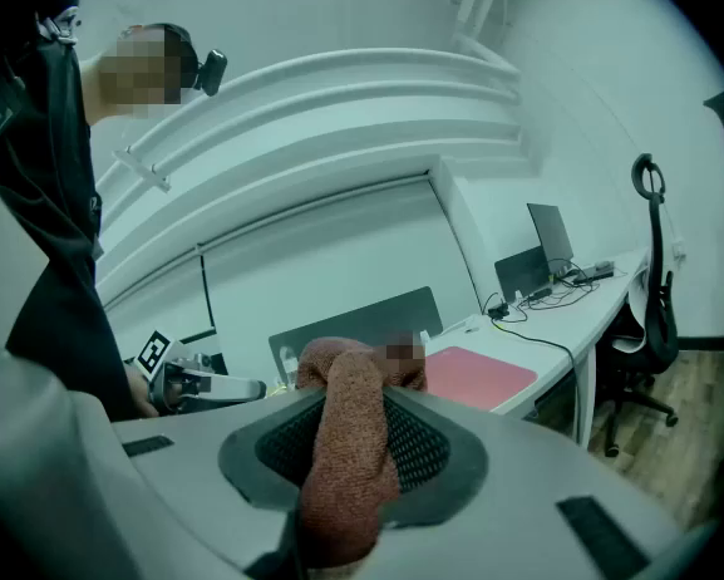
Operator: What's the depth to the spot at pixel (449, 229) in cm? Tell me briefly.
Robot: Around 123.4 centimetres.
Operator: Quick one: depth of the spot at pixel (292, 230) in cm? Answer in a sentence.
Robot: It's about 118.5 centimetres away.
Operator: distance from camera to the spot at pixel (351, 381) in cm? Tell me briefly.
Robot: Estimated at 9.3 centimetres.
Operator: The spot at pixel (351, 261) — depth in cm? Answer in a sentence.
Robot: I'd estimate 116.8 centimetres.
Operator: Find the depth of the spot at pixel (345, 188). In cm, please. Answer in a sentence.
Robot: I'd estimate 120.5 centimetres.
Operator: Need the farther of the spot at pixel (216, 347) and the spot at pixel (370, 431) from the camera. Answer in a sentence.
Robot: The spot at pixel (216, 347) is deeper.
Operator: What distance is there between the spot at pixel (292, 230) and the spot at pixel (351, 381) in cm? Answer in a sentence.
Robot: That's roughly 126.5 centimetres.
